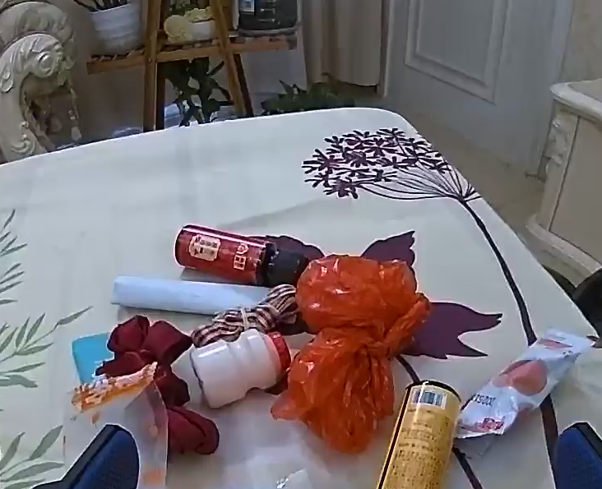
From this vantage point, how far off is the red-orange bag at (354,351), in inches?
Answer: about 7.4 inches
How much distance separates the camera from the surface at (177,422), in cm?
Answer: about 17.4 centimetres
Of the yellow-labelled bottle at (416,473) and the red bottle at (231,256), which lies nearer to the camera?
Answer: the yellow-labelled bottle
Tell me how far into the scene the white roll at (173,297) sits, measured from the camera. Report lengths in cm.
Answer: about 24.7 centimetres
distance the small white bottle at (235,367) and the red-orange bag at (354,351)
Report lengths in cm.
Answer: about 4.8 centimetres
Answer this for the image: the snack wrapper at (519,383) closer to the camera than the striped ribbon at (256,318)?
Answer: yes
